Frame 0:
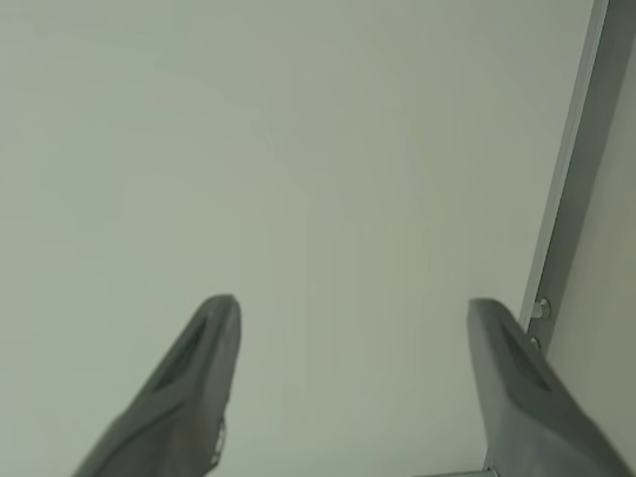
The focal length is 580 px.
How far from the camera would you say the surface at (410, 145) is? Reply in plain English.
The depth is 78.2 cm.
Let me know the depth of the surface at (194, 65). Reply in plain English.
Looks like 71.1 cm.
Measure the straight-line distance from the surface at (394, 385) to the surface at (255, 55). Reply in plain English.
They're about 58.4 cm apart.
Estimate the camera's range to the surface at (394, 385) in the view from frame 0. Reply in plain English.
Somewhere near 98.1 cm.
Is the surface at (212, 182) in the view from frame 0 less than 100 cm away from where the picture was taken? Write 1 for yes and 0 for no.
1
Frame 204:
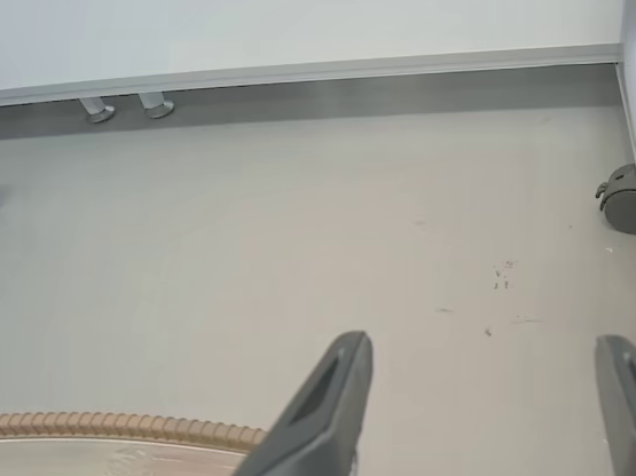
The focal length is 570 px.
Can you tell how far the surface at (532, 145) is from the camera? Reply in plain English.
Its depth is about 57.8 cm.
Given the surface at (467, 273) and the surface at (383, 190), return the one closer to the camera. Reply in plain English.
I'd say the surface at (467, 273).
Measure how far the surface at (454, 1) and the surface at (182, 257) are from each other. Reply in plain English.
Best guess: 36.8 cm.
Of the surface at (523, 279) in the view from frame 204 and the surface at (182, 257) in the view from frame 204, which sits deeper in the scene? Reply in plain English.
The surface at (182, 257) in the view from frame 204 lies farther out.
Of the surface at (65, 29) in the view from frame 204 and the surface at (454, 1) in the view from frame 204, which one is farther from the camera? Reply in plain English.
My answer is the surface at (65, 29) in the view from frame 204.
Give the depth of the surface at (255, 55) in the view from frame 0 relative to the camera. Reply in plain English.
About 71.2 cm.
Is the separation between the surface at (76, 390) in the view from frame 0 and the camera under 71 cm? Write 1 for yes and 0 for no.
0
